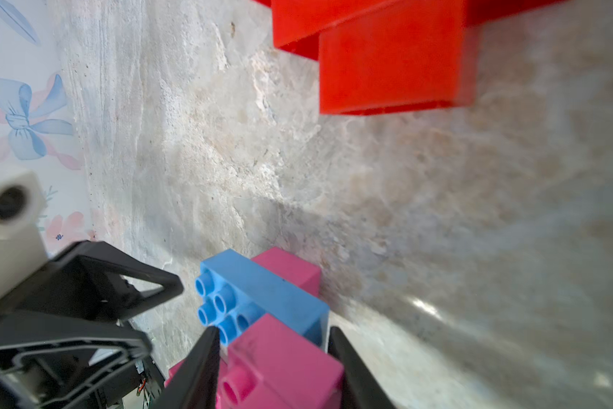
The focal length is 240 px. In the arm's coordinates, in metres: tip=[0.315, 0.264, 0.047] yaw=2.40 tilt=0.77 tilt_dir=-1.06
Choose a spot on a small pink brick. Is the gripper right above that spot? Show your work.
Small pink brick: at (281, 262)
Spot straight below the gripper: (326, 298)
Offset right in the image: about -0.021 m
Offset up in the image: about 0.015 m
Image right, in the arm's axes = (cos(yaw), sin(yaw)) = (cos(2.40), sin(2.40)) = (-0.737, 0.675)
Image up, in the arm's axes = (-sin(yaw), cos(yaw)) = (-0.675, -0.737)
Move = offset right * image right + offset up * image up = -0.021 * (-0.737, 0.675) + 0.015 * (-0.675, -0.737) = (0.005, -0.025) m
New position = tip + move = (0.315, 0.264) + (0.005, -0.025) = (0.320, 0.239) m
Distance to move = sqrt(0.005^2 + (-0.025)^2) = 0.025 m
Lined up (within 0.02 m)? 0.025 >= 0.02, so no
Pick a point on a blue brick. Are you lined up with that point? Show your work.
Blue brick: at (243, 291)
Spot straight below the gripper: (326, 298)
Offset right in the image: about -0.017 m
Offset up in the image: about 0.014 m
Image right, in the arm's axes = (cos(yaw), sin(yaw)) = (cos(2.40), sin(2.40)) = (-0.737, 0.675)
Image up, in the arm's axes = (-sin(yaw), cos(yaw)) = (-0.675, -0.737)
Move = offset right * image right + offset up * image up = -0.017 * (-0.737, 0.675) + 0.014 * (-0.675, -0.737) = (0.003, -0.022) m
New position = tip + move = (0.315, 0.264) + (0.003, -0.022) = (0.318, 0.242) m
Distance to move = sqrt(0.003^2 + (-0.022)^2) = 0.022 m
Lined up (within 0.02 m)? 0.022 >= 0.02, so no
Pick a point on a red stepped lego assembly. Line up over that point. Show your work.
Red stepped lego assembly: at (390, 38)
Spot straight below the gripper: (326, 298)
Offset right in the image: about 0.032 m
Offset up in the image: about 0.091 m
Image right, in the arm's axes = (cos(yaw), sin(yaw)) = (cos(2.40), sin(2.40)) = (-0.737, 0.675)
Image up, in the arm's axes = (-sin(yaw), cos(yaw)) = (-0.675, -0.737)
Move = offset right * image right + offset up * image up = 0.032 * (-0.737, 0.675) + 0.091 * (-0.675, -0.737) = (-0.085, -0.045) m
New position = tip + move = (0.315, 0.264) + (-0.085, -0.045) = (0.230, 0.219) m
Distance to move = sqrt((-0.085)^2 + (-0.045)^2) = 0.096 m
Lined up before moving (within 0.02 m)? 0.096 >= 0.02, so no
